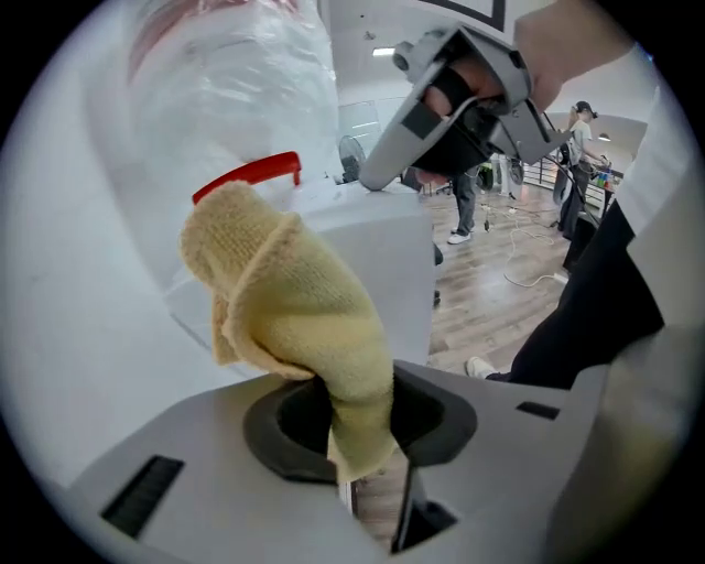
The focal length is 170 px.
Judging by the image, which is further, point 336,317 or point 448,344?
point 448,344

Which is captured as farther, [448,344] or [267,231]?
[448,344]

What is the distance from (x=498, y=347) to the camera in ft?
2.21

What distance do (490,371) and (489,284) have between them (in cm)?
71.5

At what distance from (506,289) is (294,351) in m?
1.42

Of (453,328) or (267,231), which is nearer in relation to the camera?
(267,231)

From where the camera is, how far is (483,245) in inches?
55.24

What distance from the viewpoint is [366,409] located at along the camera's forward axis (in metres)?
0.07

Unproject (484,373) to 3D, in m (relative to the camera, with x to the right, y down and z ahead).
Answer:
(0.574, 0.412, 0.551)

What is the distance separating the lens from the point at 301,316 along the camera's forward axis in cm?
6.4

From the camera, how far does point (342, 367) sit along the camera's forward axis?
64 millimetres

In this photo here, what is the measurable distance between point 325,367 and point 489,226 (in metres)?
2.44

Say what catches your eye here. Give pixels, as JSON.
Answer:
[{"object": "yellow cloth", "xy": [292, 297]}]

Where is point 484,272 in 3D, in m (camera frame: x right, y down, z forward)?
(1.049, -0.055, 1.118)

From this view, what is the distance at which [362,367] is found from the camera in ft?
0.22

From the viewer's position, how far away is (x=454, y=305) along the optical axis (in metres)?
0.97

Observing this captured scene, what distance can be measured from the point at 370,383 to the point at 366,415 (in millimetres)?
22

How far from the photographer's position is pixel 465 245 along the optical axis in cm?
147.1
